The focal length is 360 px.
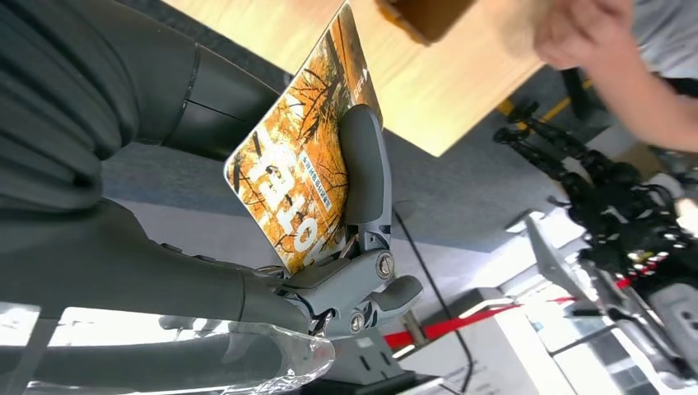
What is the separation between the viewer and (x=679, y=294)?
1.353 m

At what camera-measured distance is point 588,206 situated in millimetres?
1807

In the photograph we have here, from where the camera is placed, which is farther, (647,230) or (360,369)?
(647,230)

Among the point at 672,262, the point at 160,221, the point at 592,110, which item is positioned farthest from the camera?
the point at 160,221

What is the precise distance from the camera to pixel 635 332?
1.593 metres

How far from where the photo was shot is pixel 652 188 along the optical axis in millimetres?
1520

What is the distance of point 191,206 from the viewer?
1.876 m

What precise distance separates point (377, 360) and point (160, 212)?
1348 mm

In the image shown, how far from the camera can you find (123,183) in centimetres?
158.2

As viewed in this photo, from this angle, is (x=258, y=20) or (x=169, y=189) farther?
(x=169, y=189)

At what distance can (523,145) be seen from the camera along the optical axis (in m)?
2.205

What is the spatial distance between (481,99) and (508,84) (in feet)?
0.159

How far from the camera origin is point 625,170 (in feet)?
5.438

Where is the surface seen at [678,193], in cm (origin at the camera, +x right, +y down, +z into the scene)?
(140.3, -3.4, 149.0)

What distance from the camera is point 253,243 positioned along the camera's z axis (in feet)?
7.900

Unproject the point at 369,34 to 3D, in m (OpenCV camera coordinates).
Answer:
(0.025, -0.191, 0.404)

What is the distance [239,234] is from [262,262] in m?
0.468

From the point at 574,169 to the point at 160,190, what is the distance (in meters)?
2.228

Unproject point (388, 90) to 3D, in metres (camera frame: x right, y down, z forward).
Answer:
(0.056, -0.151, 0.483)

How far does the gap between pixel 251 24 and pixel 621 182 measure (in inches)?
74.74

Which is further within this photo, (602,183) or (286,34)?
(602,183)

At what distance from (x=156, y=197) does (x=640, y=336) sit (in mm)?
2344

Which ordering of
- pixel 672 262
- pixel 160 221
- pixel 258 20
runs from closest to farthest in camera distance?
pixel 258 20
pixel 672 262
pixel 160 221
